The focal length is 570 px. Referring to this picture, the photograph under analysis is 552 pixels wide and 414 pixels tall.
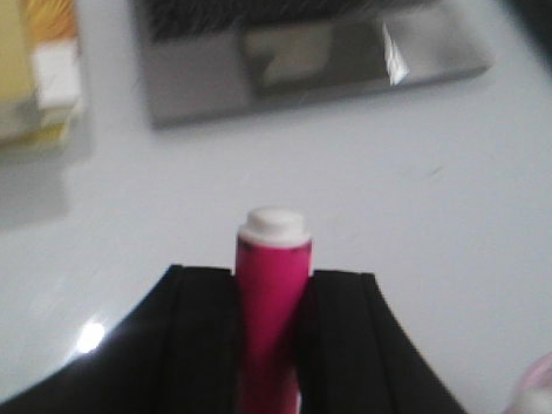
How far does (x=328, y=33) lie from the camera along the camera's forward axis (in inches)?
20.67

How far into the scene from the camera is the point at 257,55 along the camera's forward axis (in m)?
0.50

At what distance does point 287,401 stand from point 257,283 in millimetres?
26

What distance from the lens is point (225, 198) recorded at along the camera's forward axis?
1.377ft

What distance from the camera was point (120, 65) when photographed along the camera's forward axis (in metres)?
0.49

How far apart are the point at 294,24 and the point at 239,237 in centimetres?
45.5

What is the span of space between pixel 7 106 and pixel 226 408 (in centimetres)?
35.0

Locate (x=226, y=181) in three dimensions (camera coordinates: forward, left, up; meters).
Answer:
(0.430, 0.037, 0.019)

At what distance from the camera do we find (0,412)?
0.07 meters

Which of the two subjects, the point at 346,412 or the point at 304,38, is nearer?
the point at 346,412

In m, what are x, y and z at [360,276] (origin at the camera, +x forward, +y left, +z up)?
(0.116, -0.017, -0.014)

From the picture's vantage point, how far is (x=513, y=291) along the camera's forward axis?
388mm

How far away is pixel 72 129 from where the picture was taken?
0.45 m

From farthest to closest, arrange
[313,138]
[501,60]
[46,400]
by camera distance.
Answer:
1. [501,60]
2. [313,138]
3. [46,400]

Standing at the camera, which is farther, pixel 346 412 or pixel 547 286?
pixel 547 286

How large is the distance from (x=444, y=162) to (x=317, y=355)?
38.5cm

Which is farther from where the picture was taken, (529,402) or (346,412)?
(529,402)

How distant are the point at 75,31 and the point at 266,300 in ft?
1.39

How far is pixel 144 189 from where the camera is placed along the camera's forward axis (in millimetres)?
421

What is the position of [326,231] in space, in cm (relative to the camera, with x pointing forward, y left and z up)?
(40.9, -3.6, -1.7)

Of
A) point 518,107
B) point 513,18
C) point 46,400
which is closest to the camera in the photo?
point 46,400

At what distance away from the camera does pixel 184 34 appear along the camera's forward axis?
0.51 m

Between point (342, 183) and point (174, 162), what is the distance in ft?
0.42
